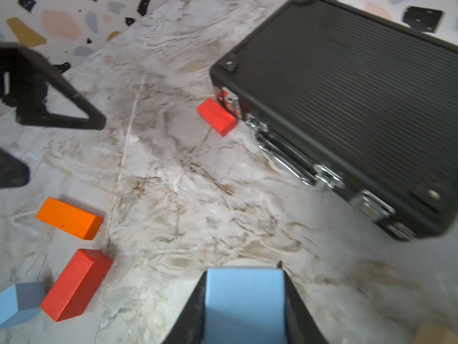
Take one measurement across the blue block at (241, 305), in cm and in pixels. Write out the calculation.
True size ≈ 2.8 cm
Edges: (205, 305), (284, 305)
Size in the image = 284 − 205 = 79 px
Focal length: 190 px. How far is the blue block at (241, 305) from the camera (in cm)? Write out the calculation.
Depth = focal length × true size / size in the image = 190 × 2.8 / 79 = 6.7 cm
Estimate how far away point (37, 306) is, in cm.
22.0
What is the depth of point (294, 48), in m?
0.25
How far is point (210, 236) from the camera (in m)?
0.23
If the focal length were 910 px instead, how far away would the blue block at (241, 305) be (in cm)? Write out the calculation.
Depth = focal length × true size / size in the image = 910 × 2.8 / 79 = 32.3 cm
